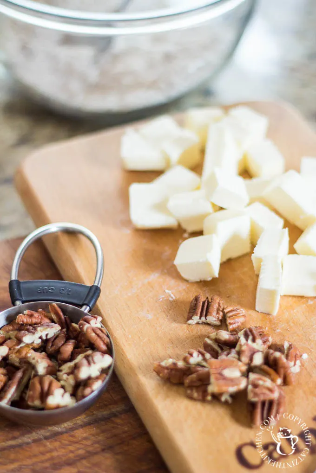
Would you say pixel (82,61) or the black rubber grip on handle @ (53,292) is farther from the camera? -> Pixel (82,61)
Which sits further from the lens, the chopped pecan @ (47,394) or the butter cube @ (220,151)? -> The butter cube
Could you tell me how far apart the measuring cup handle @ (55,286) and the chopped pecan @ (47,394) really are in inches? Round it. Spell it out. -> Three inches
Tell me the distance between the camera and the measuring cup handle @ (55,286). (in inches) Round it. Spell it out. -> Sixteen inches
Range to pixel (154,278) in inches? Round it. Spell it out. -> Seventeen inches
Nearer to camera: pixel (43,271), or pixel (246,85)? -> Pixel (43,271)
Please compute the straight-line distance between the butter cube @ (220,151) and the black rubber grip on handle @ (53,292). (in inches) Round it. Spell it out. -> Six inches
